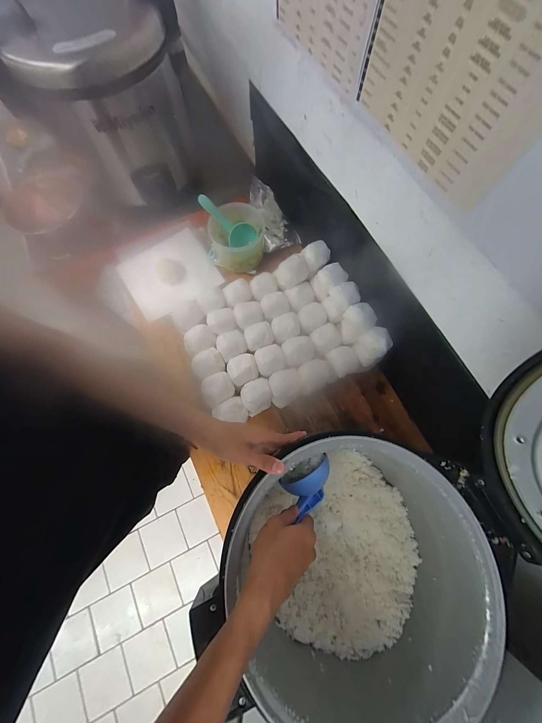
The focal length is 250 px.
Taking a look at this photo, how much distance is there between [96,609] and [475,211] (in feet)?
6.121

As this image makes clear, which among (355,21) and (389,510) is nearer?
(355,21)

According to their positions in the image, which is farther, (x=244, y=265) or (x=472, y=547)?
(x=244, y=265)

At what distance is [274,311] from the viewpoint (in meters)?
0.697

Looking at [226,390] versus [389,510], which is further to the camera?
[226,390]

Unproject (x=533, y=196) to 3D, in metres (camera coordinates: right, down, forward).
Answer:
(0.324, -0.204, 0.305)

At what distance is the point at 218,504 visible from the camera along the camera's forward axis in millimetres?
631

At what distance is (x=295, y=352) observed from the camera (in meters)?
0.673

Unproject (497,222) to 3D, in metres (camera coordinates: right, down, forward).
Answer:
(0.317, -0.195, 0.346)

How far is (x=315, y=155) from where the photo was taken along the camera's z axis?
0.577 meters

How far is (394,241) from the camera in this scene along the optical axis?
1.627 ft

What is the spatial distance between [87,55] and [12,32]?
0.160 metres

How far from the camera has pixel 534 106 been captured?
0.812 ft

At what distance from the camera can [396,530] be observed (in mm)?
485

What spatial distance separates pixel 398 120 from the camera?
1.230ft

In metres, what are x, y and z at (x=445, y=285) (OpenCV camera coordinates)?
(0.307, -0.134, 0.436)

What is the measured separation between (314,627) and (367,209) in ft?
2.559

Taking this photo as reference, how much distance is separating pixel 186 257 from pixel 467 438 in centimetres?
94.1

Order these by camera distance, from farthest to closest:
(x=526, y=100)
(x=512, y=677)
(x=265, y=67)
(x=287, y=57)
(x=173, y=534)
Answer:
(x=173, y=534), (x=265, y=67), (x=287, y=57), (x=512, y=677), (x=526, y=100)

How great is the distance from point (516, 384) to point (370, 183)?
42.9cm

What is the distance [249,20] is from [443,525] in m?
1.182

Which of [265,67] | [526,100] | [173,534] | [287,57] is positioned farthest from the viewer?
[173,534]

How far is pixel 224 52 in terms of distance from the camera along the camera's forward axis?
789 mm
